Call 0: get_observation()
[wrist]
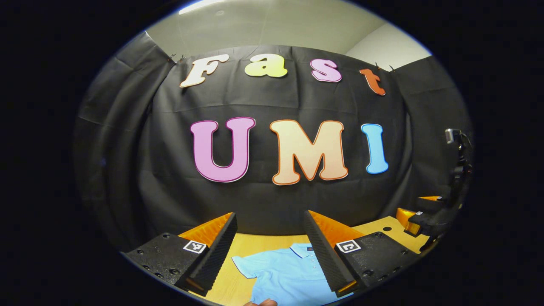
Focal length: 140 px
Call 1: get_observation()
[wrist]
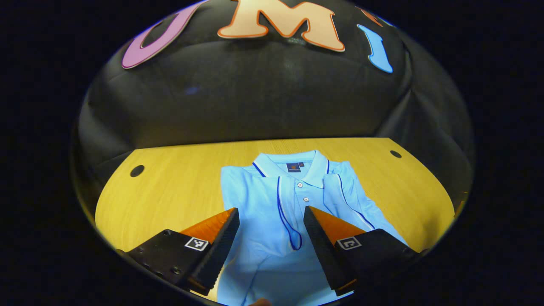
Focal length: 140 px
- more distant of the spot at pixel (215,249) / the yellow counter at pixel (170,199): The yellow counter at pixel (170,199).
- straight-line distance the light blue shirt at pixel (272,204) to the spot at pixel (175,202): 16.4 cm.
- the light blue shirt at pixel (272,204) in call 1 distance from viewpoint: 18.4 cm.
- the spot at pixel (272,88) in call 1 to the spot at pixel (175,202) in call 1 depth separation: 10.7 cm.
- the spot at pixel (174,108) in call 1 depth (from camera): 26.0 cm.
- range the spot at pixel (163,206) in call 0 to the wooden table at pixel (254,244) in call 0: 52.7 cm.
